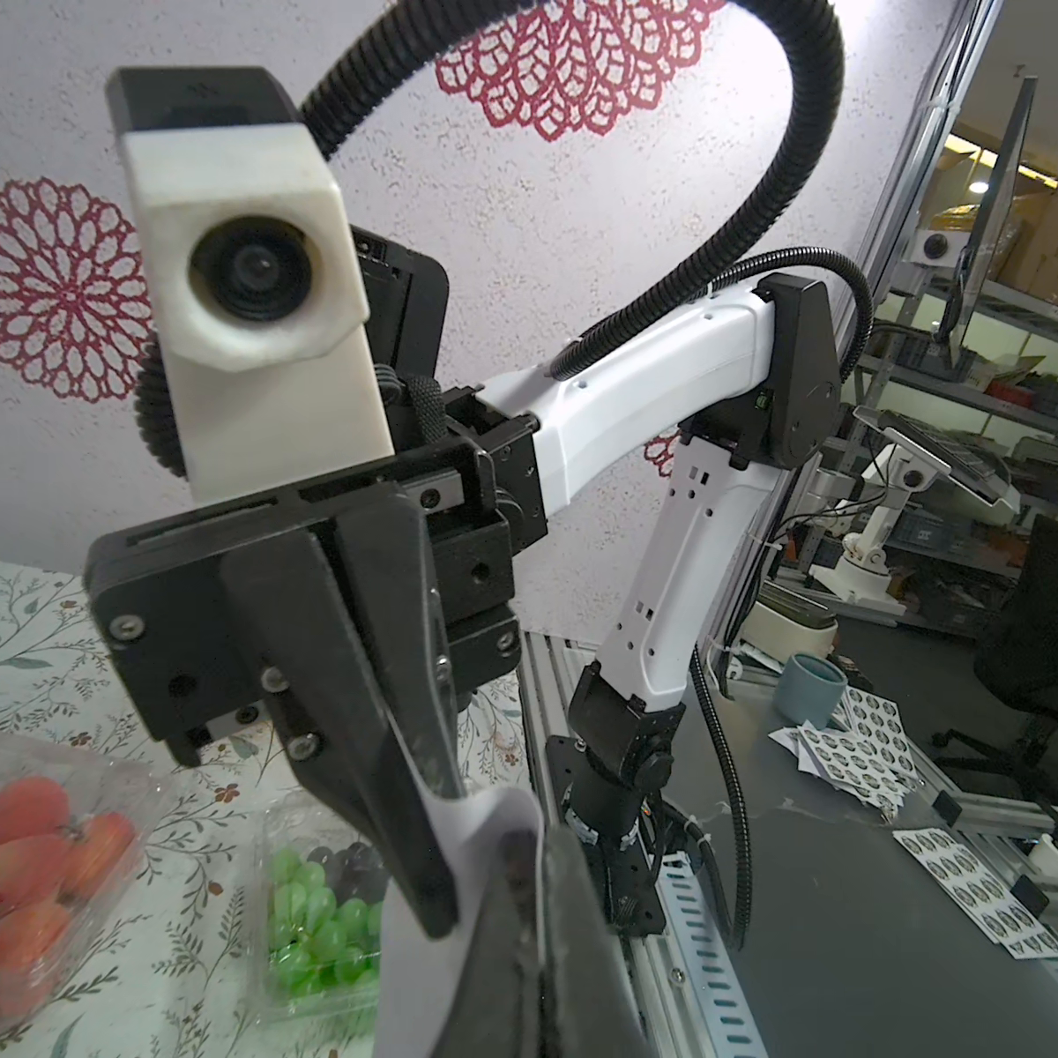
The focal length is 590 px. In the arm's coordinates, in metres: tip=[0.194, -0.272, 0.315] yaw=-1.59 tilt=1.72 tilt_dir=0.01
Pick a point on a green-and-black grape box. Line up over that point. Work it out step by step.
Green-and-black grape box: pixel (318, 916)
Where the gripper would land: below the image
Error right in the image: about -0.072 m
Error up in the image: about 0.191 m
Image right, in the arm's axes = (cos(yaw), sin(yaw)) = (cos(-1.59), sin(-1.59)) = (-0.019, -1.000)
Image up, in the arm's axes = (-sin(yaw), cos(yaw)) = (1.000, -0.019)
Move = error right * image right + error up * image up = -0.072 * (-0.019, -1.000) + 0.191 * (1.000, -0.019) = (0.192, 0.068) m
Target = tip + move = (0.194, -0.272) + (0.192, 0.068) = (0.386, -0.204) m
Length of the move = sqrt(0.192^2 + 0.068^2) = 0.204 m
Lined up before moving (within 0.02 m)? 0.204 >= 0.02, so no
